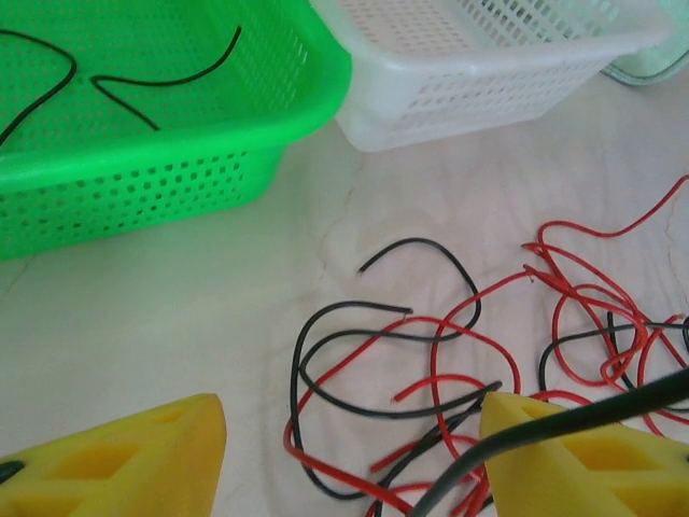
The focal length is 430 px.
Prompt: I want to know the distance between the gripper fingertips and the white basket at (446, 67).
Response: 18.8 centimeters

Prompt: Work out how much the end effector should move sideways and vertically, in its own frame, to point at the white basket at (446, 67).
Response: 4.9 centimeters right, 6.6 centimeters up

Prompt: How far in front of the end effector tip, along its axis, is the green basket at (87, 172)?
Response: 8.2 centimeters

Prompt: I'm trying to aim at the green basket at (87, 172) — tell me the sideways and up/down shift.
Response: 9.7 centimeters left, 3.3 centimeters up

